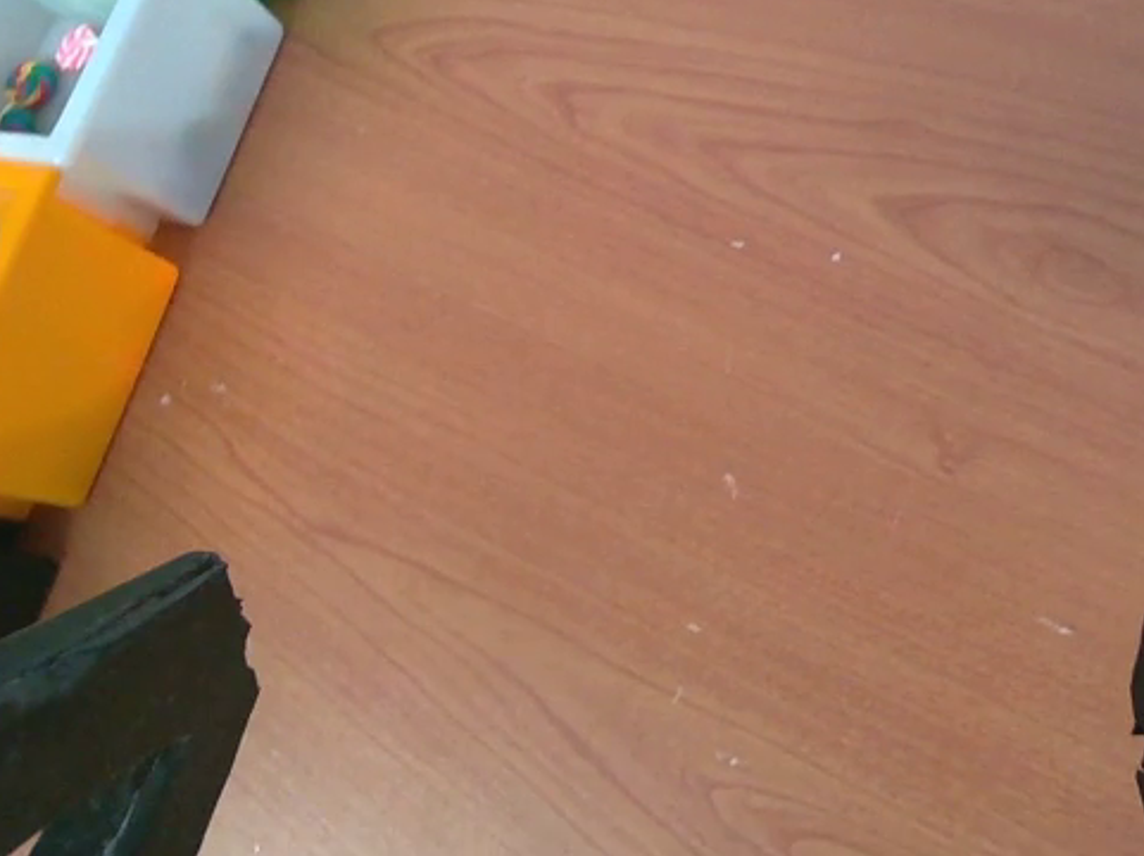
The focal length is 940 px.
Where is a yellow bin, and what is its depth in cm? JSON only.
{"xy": [29, 391], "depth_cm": 32.6}
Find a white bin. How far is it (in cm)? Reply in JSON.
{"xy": [146, 127], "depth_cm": 35.8}
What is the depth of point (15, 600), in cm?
33.5
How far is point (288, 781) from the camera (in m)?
0.303
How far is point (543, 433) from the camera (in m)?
0.326
